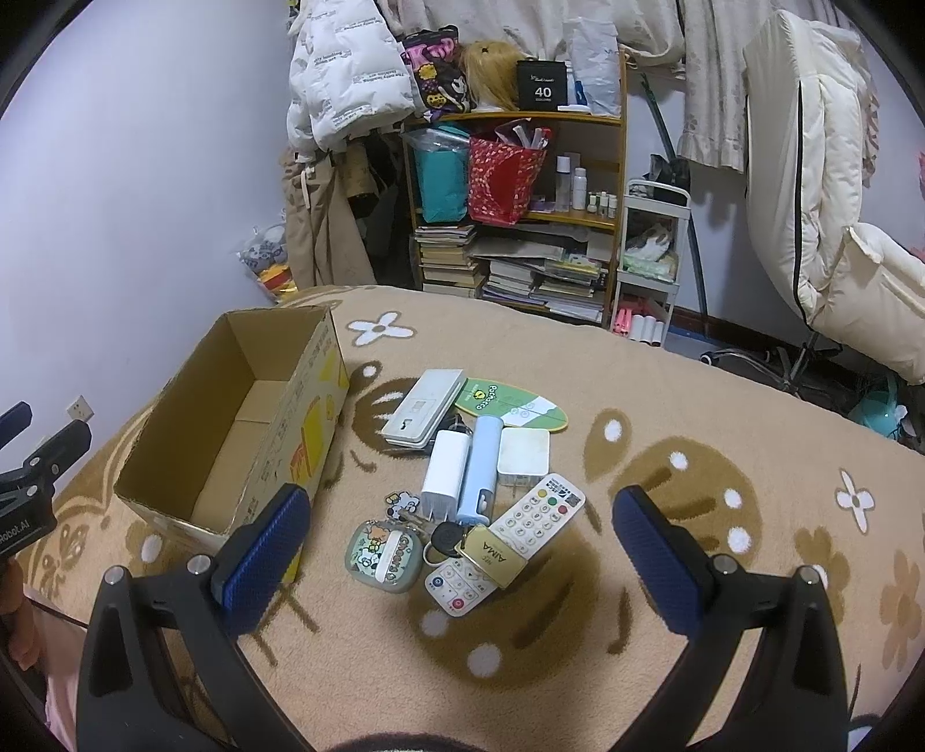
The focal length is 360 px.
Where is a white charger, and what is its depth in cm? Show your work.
Pixel: (443, 472)
Endpoints: (426, 472), (462, 480)
Apparent size = √((462 - 426)² + (480 - 472)²) = 37 px
Actual size ≈ 2.9 cm
Depth = focal length × actual size / apparent size = 360 × 2.9 / 37 = 28.2 cm
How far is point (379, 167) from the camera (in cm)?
110.3
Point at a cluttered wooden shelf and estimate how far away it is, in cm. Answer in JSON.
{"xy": [521, 191], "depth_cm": 88.2}
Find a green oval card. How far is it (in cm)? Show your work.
Pixel: (509, 402)
Endpoints: (460, 391), (567, 423)
Apparent size = √((567 - 460)² + (423 - 391)²) = 112 px
Actual size ≈ 12.0 cm
Depth = focal length × actual size / apparent size = 360 × 12.0 / 112 = 38.6 cm
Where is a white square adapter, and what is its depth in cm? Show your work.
Pixel: (524, 454)
Endpoints: (499, 453), (549, 455)
Apparent size = √((549 - 499)² + (455 - 453)²) = 50 px
Actual size ≈ 4.5 cm
Depth = focal length × actual size / apparent size = 360 × 4.5 / 50 = 32.4 cm
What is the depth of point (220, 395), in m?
0.344
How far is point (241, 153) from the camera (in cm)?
95.6
